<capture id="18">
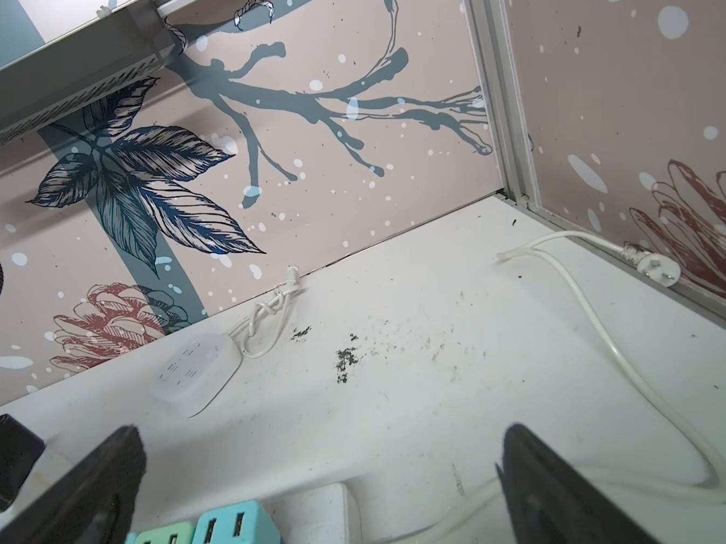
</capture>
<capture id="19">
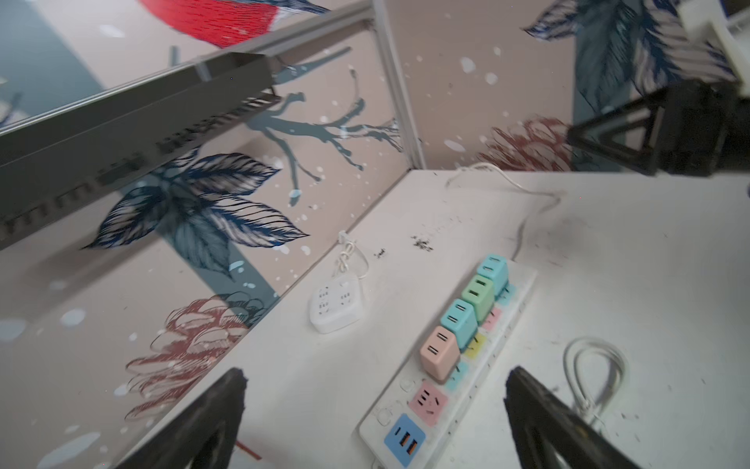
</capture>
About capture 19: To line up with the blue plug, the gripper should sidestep right.
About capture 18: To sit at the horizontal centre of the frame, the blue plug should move right.
